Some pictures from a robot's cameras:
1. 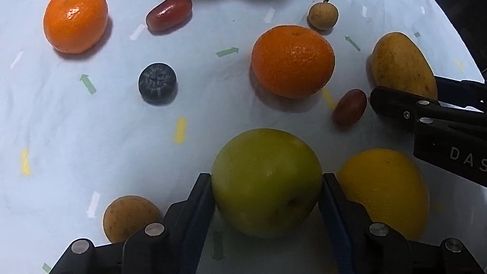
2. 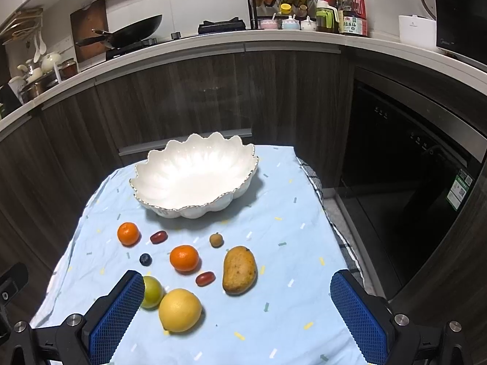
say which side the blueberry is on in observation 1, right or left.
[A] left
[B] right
[A]
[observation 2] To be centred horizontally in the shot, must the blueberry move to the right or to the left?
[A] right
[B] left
[A]
